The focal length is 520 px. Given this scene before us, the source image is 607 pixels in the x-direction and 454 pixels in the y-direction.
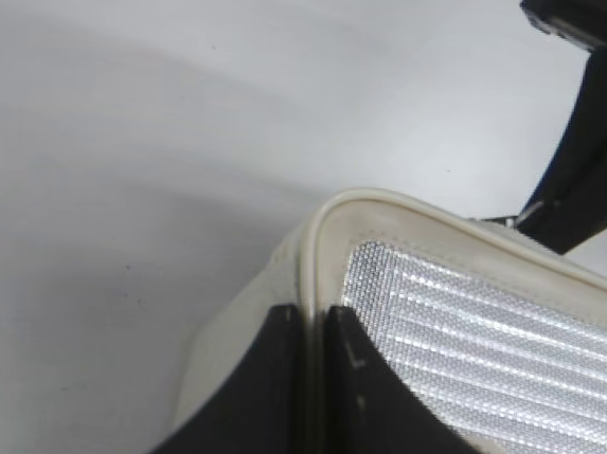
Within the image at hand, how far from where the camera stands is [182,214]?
260mm

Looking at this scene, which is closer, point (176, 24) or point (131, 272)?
point (131, 272)

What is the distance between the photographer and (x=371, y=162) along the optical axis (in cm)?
30.5

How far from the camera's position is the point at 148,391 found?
233 mm

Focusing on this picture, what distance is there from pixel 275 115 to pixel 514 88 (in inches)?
7.06

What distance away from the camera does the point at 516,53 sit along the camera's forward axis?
37.3cm

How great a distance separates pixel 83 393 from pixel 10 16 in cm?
18.6

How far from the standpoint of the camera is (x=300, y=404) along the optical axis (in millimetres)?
102

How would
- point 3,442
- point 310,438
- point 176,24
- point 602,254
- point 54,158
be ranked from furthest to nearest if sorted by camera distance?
point 602,254, point 176,24, point 54,158, point 3,442, point 310,438

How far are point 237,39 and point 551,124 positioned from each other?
0.224 m

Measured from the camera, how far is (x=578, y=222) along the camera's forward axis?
0.570 feet

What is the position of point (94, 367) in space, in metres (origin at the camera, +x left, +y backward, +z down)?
(0.090, -0.229, 0.061)

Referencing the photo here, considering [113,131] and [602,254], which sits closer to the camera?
[113,131]

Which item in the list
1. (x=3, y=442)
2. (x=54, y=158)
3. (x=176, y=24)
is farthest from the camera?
(x=176, y=24)

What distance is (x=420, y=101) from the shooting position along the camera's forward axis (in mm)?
331

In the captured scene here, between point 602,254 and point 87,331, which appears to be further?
point 602,254

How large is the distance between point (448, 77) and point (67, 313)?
0.268 meters

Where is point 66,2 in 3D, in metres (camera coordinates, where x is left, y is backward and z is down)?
(0.124, -0.269, -0.117)

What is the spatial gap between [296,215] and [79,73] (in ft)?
0.432

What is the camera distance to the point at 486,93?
1.155ft

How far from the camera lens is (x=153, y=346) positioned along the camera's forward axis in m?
0.239

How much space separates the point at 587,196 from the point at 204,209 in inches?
6.69

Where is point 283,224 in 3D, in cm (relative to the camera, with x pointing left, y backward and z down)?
(1.1, -27.6, -0.1)
